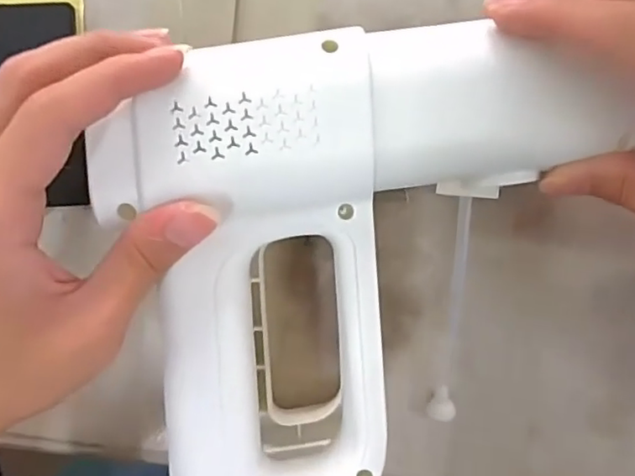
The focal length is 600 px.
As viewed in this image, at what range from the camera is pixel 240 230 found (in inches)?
8.76

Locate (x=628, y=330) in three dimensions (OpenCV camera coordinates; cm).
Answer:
(16.1, 4.8, 31.0)

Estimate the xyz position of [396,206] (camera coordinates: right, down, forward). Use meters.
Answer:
(0.041, -0.016, 0.313)

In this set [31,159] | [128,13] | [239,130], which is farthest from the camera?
[128,13]

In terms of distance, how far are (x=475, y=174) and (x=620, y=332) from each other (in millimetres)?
143

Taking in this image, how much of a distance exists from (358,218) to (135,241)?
0.081m

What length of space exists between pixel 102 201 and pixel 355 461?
13.4cm

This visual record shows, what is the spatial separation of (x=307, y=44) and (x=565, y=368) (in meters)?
0.217

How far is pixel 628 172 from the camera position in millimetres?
217

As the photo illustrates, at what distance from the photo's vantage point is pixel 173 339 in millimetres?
228

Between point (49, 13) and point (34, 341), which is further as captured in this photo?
point (49, 13)

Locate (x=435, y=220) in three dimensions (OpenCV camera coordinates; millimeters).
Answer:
(61, -9, 309)

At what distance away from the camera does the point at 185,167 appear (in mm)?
210

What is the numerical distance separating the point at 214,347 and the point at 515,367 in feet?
0.566

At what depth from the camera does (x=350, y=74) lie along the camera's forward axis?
0.213 m

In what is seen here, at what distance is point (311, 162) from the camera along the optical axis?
21.4cm

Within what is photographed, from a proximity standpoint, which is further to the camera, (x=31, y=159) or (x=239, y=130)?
(x=239, y=130)

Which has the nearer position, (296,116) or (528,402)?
(296,116)

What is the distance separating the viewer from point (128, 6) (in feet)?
0.980

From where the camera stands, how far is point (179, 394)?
22.8cm

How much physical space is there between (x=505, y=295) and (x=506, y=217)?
0.041m

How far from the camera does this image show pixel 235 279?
0.748ft

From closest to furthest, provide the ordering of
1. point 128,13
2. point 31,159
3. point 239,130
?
point 31,159
point 239,130
point 128,13
